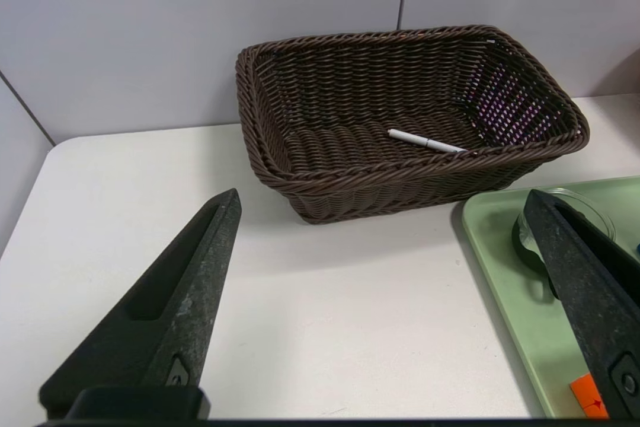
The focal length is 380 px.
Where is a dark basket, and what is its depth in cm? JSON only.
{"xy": [269, 149], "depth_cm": 32.4}
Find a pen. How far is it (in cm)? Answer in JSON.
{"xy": [425, 141], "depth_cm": 43.8}
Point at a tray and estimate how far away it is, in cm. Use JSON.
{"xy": [505, 285], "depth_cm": 34.2}
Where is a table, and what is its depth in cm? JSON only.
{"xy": [368, 300], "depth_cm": 33.3}
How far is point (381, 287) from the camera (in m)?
0.341
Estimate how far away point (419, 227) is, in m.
0.383
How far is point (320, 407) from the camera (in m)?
0.281
